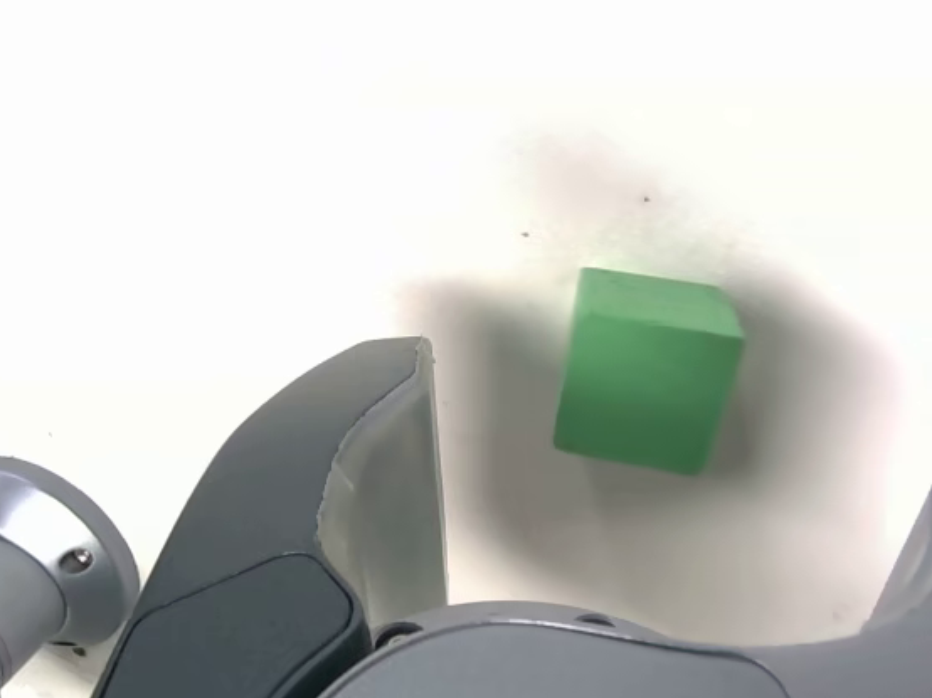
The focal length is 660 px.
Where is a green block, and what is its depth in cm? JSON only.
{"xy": [655, 352], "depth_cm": 15.8}
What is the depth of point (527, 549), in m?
0.24
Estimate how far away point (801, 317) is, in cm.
18.4
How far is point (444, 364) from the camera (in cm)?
21.8
